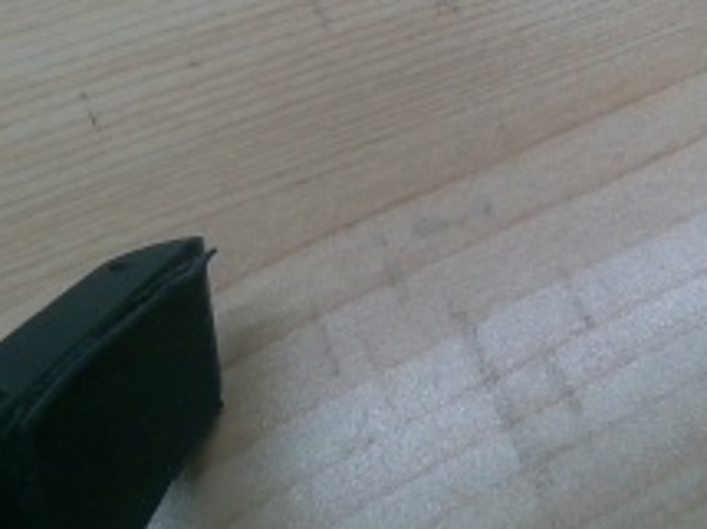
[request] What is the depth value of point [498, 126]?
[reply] Approximately 114 mm
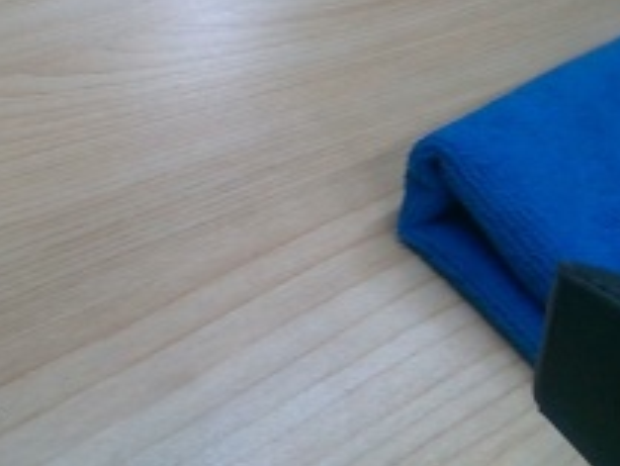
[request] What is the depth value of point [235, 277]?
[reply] Approximately 175 mm
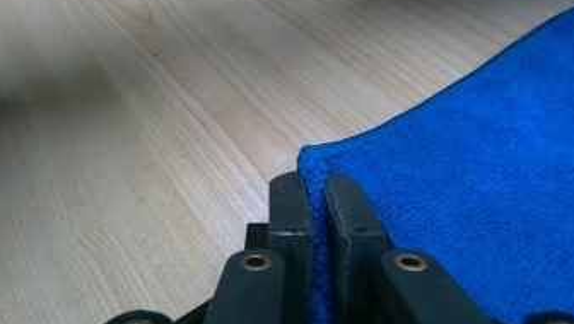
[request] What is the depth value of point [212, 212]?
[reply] Approximately 133 mm
